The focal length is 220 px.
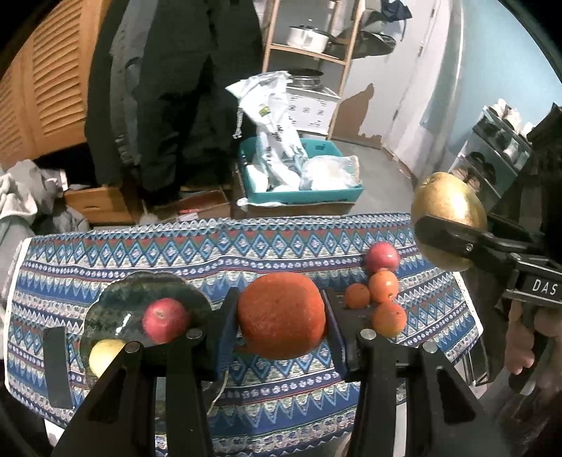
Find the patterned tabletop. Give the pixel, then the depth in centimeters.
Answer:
(246, 246), 37.8 centimeters

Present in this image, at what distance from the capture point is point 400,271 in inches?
17.24

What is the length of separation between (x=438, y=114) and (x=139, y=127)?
72.73 inches

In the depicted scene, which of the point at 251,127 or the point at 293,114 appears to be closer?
the point at 251,127

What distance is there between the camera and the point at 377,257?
0.38 meters

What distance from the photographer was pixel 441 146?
1084 millimetres

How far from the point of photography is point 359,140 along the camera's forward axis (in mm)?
1670

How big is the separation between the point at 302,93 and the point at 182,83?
0.41 m

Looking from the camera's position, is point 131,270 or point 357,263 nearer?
point 131,270

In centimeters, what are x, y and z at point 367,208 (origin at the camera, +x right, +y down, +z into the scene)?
(49.4, -15.9, 114.1)

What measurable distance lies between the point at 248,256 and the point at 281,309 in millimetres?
285

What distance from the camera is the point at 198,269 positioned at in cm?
34.8

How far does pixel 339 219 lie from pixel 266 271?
0.21 m

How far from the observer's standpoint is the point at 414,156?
57.96 inches

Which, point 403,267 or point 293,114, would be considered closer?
point 403,267

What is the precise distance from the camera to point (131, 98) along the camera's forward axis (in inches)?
13.28

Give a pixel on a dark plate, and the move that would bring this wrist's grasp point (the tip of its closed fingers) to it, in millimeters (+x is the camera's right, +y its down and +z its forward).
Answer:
(141, 299), offset (-218, 63, 148)

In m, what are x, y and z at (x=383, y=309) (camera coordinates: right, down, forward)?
(0.179, 0.125, 0.328)

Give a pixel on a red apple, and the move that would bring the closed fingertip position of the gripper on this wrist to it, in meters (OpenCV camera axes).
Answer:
[165,320], offset (-0.150, 0.075, 0.111)

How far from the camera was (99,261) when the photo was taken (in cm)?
30.6
